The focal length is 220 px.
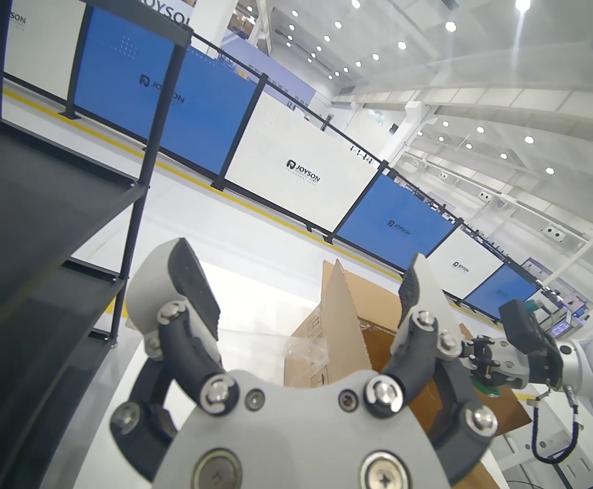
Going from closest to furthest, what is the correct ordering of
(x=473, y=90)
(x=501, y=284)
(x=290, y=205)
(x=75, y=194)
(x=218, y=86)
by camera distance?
1. (x=75, y=194)
2. (x=218, y=86)
3. (x=290, y=205)
4. (x=501, y=284)
5. (x=473, y=90)

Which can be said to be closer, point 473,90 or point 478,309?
point 478,309

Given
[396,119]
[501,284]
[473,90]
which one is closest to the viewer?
[501,284]

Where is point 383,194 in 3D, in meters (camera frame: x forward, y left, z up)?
(2.632, -0.957, 0.596)

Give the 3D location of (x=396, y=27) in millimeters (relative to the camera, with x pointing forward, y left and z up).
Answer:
(4168, -1887, 4419)

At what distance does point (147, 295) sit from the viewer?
0.082 m

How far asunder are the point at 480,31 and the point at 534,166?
12.221 feet

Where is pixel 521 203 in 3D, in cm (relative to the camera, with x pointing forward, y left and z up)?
(537.0, -562.8, 107.6)

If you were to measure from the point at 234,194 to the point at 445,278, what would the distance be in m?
3.387

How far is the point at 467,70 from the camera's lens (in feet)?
14.558

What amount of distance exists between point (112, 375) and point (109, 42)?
8.382 ft

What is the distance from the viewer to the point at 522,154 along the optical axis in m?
5.171

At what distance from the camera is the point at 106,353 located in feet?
2.513

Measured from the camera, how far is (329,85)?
20.503 ft

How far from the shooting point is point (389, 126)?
21.549 feet

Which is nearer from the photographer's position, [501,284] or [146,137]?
[146,137]

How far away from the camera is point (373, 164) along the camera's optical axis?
2.434 meters

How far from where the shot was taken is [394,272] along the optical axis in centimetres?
334.2

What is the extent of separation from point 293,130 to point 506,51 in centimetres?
480.6

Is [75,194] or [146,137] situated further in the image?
[146,137]

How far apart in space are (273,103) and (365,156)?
1.086 m

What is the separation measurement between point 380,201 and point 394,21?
4.251m

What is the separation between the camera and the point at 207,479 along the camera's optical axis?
0.046 metres
